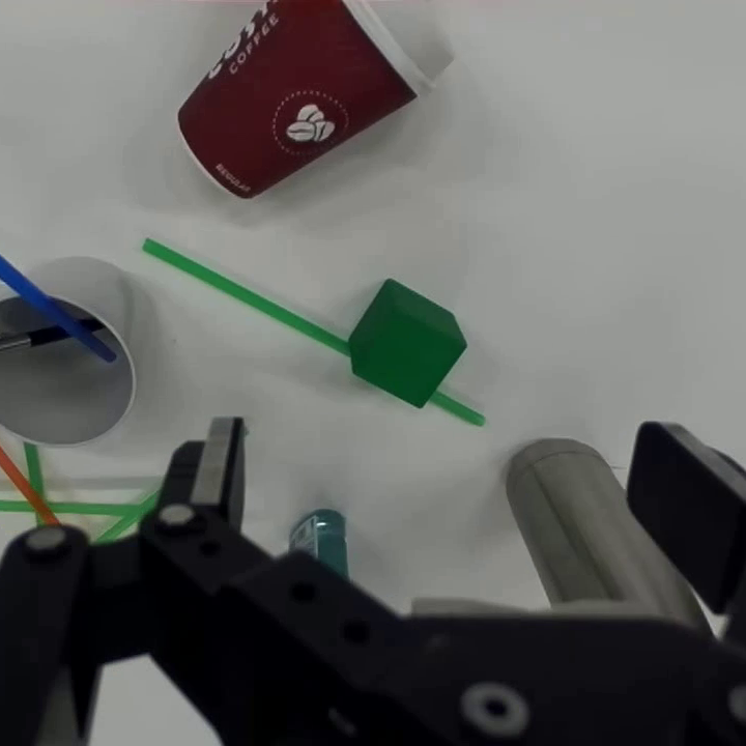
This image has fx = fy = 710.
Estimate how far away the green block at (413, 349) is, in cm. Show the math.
True size: about 6.3 cm
Endpoints: (360, 318), (448, 370)
Size in the image = sqrt((448 - 360)^2 + (370 - 318)^2) = 102 px
Depth = focal length * true size / size in the image = 710 * 6.3 / 102 = 43.9 cm
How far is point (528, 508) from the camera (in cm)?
45.3
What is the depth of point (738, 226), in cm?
42.1
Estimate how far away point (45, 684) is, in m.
0.080
